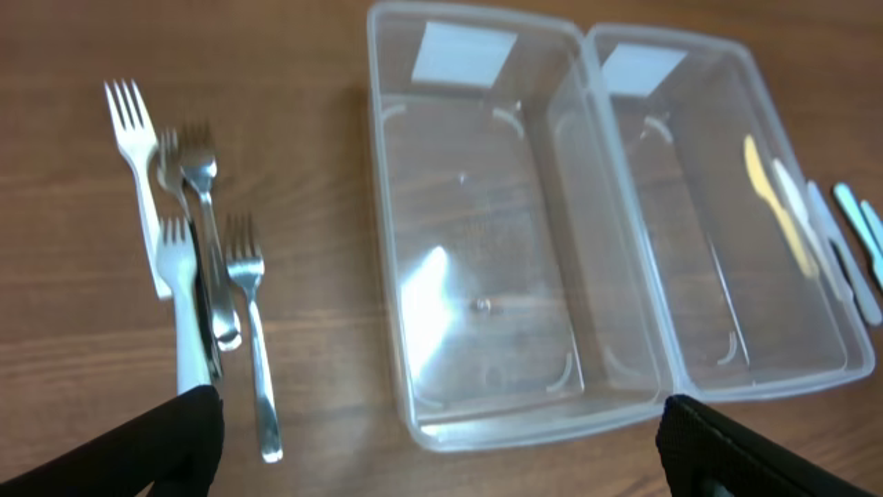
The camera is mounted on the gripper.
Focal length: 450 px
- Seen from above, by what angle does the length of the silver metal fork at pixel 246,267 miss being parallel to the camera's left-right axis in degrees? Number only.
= 78
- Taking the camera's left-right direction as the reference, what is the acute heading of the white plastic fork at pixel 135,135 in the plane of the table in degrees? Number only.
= 68
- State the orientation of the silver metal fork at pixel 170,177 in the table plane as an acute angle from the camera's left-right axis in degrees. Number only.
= 70
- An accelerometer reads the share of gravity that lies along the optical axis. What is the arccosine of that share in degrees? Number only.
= 25
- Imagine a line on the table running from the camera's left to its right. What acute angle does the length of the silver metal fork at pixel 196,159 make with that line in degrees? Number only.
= 73
